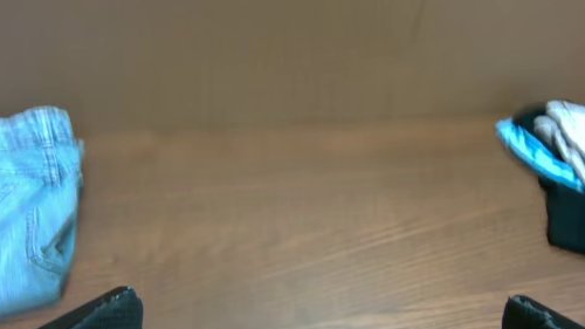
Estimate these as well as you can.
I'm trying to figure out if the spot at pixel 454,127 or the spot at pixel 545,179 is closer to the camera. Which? The spot at pixel 545,179
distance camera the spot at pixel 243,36 54.9 cm
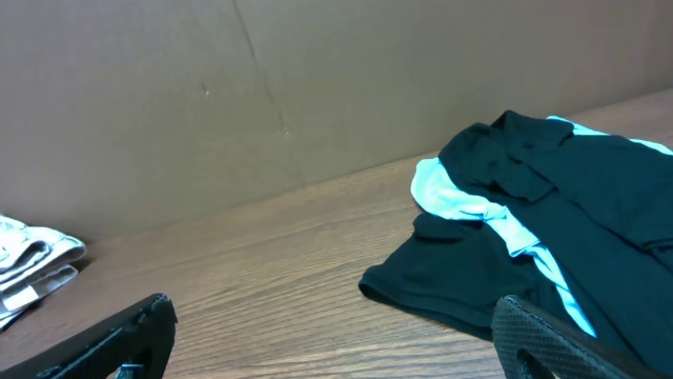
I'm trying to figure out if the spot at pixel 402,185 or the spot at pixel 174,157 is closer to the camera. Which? The spot at pixel 402,185
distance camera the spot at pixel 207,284 46.3 cm
